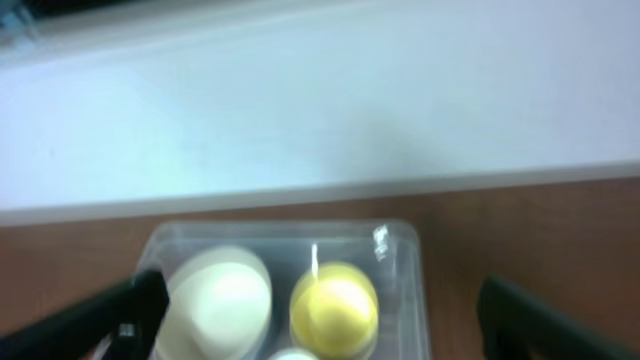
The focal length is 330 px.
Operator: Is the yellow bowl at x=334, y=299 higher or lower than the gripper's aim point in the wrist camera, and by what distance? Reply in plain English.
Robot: Viewed through the wrist-mounted camera, the yellow bowl is displaced vertically from the gripper's boresight by 265 mm down.
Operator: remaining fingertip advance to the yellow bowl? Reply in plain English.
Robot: Only counting the approach direction, the yellow bowl is forward of the fingertip plane by 265 mm.
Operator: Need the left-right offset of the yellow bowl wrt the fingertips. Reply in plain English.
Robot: Taken left-right from the claw, the yellow bowl is located 22 mm right.
